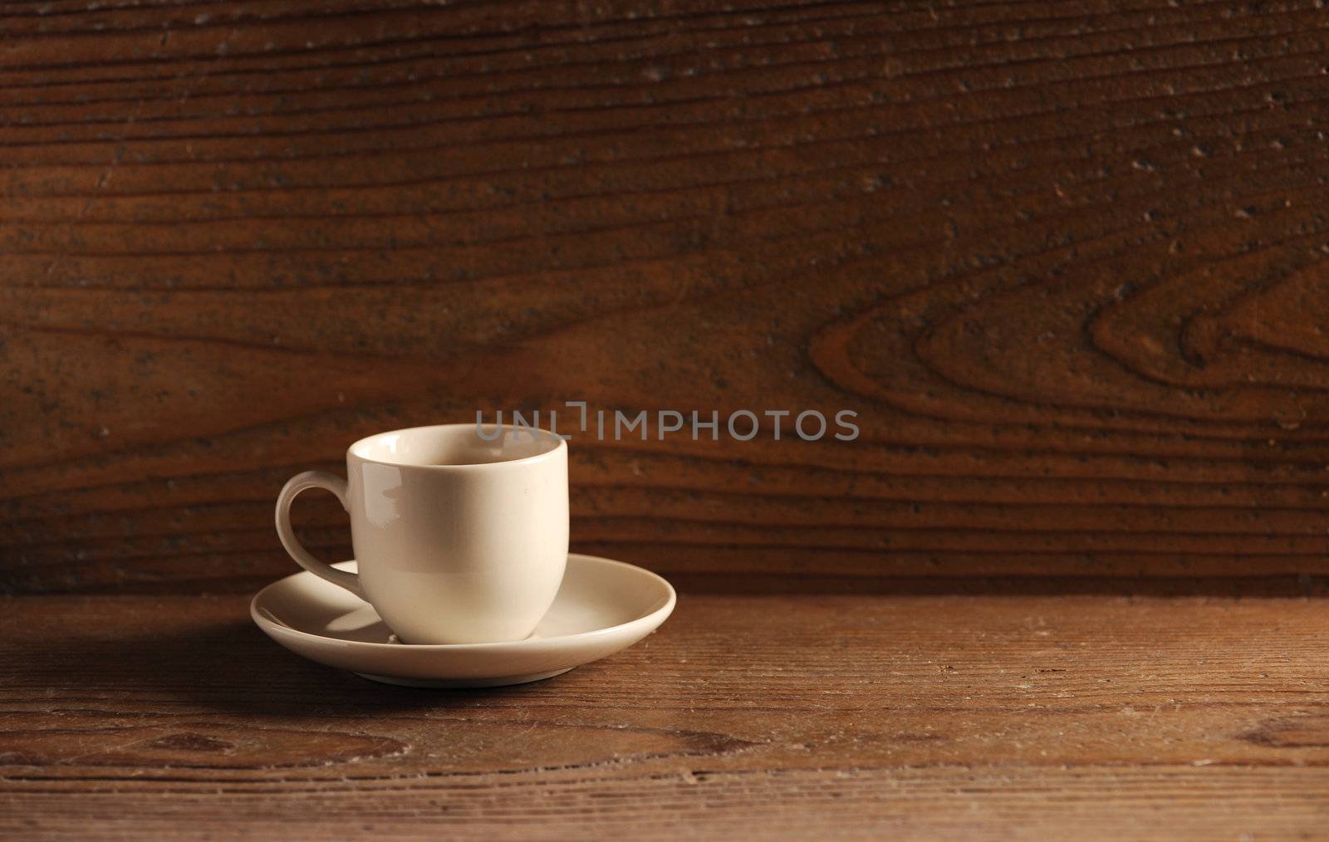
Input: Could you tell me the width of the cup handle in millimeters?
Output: Just about 22 millimetres.
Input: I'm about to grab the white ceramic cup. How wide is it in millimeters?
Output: Somewhere near 61 millimetres.
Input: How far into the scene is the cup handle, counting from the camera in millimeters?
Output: Roughly 514 millimetres from the viewpoint.
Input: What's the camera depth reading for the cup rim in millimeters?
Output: Maybe 473 millimetres.
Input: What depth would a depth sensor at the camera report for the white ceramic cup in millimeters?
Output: Estimated at 475 millimetres.
